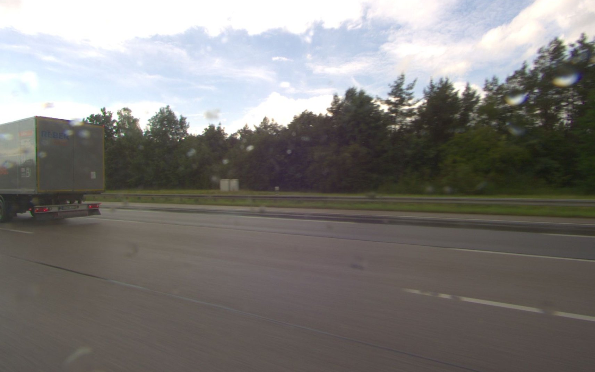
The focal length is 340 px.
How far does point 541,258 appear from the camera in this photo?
6916 millimetres

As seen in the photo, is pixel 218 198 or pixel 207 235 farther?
pixel 218 198

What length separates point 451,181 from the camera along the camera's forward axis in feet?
90.7

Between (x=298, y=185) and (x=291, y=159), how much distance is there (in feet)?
11.4

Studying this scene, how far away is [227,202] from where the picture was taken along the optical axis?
1018 inches

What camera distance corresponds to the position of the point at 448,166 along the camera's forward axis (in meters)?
29.1

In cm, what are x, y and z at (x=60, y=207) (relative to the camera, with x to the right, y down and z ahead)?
(-869, 74, 1241)

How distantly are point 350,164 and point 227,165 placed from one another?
1588cm

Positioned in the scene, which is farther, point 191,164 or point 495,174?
point 191,164

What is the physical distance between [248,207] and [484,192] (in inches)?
740

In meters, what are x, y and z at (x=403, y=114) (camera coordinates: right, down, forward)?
(11.93, -7.67, 38.24)

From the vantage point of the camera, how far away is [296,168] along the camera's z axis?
38.3m

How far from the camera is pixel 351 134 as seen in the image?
34.9 m

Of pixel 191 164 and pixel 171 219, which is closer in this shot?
pixel 171 219

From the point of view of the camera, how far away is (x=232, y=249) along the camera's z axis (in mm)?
7943

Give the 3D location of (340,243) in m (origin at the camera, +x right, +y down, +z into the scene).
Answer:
(1.11, 1.41, 8.77)

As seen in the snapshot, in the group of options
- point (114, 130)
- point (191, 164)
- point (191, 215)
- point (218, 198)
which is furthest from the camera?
point (191, 164)

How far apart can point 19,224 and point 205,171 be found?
32409mm

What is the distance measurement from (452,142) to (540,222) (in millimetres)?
21453

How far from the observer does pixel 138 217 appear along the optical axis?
50.1 ft

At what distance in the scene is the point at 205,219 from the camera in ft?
47.8

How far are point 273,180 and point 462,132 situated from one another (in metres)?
20.4

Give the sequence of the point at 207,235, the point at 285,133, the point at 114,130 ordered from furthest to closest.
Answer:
the point at 285,133 → the point at 114,130 → the point at 207,235
